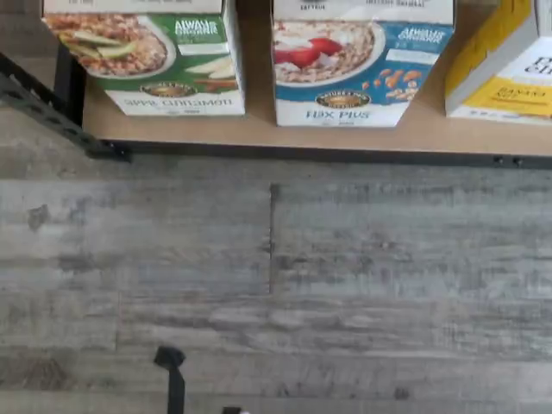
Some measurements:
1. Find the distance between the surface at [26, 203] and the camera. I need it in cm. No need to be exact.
Maybe 63 cm.
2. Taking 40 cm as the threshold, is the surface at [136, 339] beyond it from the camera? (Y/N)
Y
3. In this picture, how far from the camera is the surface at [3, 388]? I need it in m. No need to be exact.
0.61 m.
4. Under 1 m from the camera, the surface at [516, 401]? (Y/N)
Y
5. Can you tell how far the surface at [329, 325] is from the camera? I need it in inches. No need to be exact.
That's 24 in.
